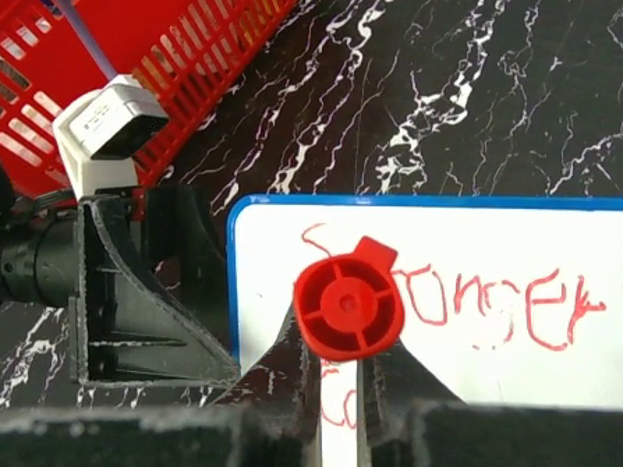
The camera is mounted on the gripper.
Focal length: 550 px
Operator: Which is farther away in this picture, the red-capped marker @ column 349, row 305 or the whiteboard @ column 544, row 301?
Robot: It would be the whiteboard.
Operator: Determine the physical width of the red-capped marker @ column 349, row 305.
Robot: About 1.6 cm across.
